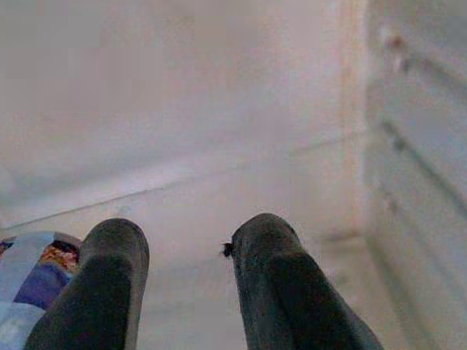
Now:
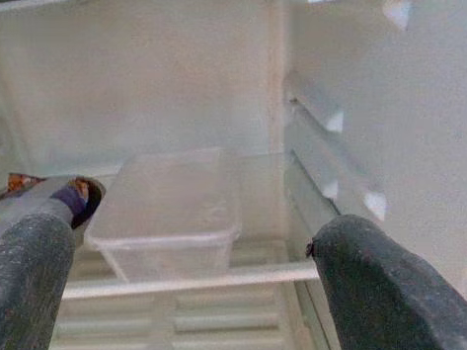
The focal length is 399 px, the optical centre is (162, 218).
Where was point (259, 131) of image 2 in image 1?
[325, 95]
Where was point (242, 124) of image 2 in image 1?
[297, 88]
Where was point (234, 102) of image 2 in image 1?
[282, 56]
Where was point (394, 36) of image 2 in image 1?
out of view
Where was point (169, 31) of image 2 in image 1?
out of view
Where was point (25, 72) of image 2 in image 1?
out of view
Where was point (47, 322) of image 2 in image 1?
on the gripper
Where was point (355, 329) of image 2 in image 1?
on the gripper
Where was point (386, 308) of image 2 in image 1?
on the gripper
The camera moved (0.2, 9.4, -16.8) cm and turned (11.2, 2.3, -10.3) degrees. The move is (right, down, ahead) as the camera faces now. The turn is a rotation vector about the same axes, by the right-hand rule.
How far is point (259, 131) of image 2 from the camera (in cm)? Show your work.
Same point in image 1: (325, 95)
Lens distortion: small
Corrected for the turn = (325, 95) rotated by (-11.2, -2.3, 10.3) degrees = (313, 205)
Shift in y = 205 − 131 = 74 px
Pixels from centre = 205 − 218 = -13 px
Depth = (focal length × move down − pixels from centre × move ahead) ÷ shift = (399 × 9.4 − (-13) × (-16.8)) ÷ 74 = (3750.6 − 218.4) ÷ 74 = 3532.2 ÷ 74 = 47.7 cm
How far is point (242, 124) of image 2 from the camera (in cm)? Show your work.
Same point in image 1: (297, 88)
Lens distortion: small
Corrected for the turn = (297, 88) rotated by (-11.2, -2.3, 10.3) degrees = (288, 194)
Shift in y = 194 − 124 = 70 px
Pixels from centre = 194 − 218 = -24 px
Depth = (focal length × move down − pixels from centre × move ahead) ÷ shift = (399 × 9.4 − (-24) × (-16.8)) ÷ 70 = (3750.6 − 403.2) ÷ 70 = 3347.4 ÷ 70 = 47.8 cm
